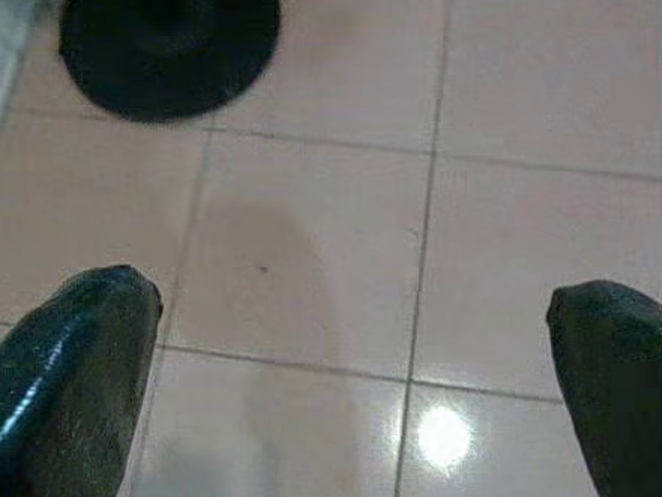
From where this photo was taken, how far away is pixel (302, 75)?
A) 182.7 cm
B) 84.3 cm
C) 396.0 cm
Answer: B
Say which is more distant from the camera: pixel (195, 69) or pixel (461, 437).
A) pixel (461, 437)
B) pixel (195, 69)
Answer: B
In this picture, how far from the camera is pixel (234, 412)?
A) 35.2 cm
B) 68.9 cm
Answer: B
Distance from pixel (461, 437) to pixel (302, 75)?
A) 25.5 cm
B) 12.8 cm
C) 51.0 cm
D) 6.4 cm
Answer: C
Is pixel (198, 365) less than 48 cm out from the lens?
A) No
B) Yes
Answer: A
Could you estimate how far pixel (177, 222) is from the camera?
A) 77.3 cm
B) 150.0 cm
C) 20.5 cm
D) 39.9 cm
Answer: A
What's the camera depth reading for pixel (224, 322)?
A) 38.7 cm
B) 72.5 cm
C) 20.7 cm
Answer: B
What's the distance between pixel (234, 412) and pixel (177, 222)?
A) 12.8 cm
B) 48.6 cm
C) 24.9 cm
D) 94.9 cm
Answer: C
